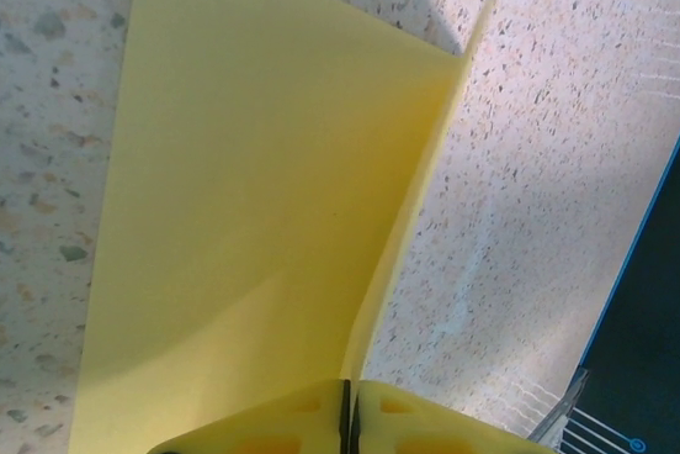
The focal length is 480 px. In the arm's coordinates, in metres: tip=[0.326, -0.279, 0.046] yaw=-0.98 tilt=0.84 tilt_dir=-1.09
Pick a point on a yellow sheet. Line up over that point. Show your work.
Yellow sheet: pixel (279, 130)
Where the gripper would land: (239, 316)
Offset right in the picture ≈ 0.015 m
Offset up in the picture ≈ 0.043 m
Picture right, in the arm's axes = (cos(yaw), sin(yaw)) = (cos(-0.98), sin(-0.98)) = (0.557, -0.830)
Picture up, in the arm's axes = (-sin(yaw), cos(yaw)) = (0.830, 0.557)
Move = offset right × picture right + offset up × picture up = 0.015 × (0.557, -0.830) + 0.043 × (0.830, 0.557) = (0.044, 0.012) m
Goal = tip + move = (0.326, -0.279) + (0.044, 0.012) = (0.370, -0.267) m
Length of the move = √(0.044² + 0.012²) = 0.046 m
Already lined up (within 0.02 m)? 0.046 ≥ 0.02, so no
